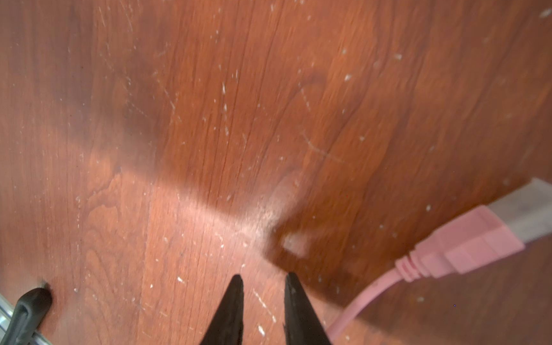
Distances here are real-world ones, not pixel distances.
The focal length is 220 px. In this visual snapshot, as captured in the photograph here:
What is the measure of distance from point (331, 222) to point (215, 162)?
63 millimetres

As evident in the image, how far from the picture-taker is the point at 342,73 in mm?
85

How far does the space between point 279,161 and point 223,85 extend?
4.4 centimetres

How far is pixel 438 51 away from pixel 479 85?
0.65 inches

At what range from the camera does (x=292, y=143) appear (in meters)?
0.097

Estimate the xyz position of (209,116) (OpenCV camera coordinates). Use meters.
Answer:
(-0.034, -0.027, 0.108)

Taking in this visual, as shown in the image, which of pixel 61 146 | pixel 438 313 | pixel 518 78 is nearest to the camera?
pixel 518 78

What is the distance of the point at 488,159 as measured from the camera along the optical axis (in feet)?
0.254

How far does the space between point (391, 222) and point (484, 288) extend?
0.037 meters

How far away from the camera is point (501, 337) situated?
8.7 centimetres

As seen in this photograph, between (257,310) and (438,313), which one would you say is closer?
(438,313)

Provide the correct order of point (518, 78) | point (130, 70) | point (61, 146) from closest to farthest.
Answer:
point (518, 78), point (130, 70), point (61, 146)

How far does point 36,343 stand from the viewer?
0.737 ft

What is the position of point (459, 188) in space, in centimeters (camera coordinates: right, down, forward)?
(6.5, 0.5, 8.2)

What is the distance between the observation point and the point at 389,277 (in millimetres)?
94

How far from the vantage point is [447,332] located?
9.2 cm

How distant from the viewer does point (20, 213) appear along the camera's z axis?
19.0 centimetres

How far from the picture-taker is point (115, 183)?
14.0cm

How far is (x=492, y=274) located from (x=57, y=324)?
1.085 ft

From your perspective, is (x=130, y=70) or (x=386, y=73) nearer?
(x=386, y=73)

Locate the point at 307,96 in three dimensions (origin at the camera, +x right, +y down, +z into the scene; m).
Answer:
(0.013, -0.030, 0.091)

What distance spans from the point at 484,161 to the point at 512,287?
43 millimetres
